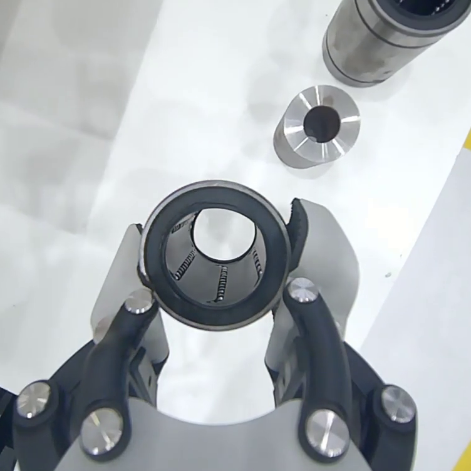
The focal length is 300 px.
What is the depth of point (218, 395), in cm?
22.1
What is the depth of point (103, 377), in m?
0.069
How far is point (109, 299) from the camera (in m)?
0.094
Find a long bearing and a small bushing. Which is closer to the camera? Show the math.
Long bearing: at (389, 14), depth ≈ 11.7 cm
Small bushing: at (317, 125), depth ≈ 14.8 cm
Compare the depths: 11.7 < 14.8
Closer: long bearing
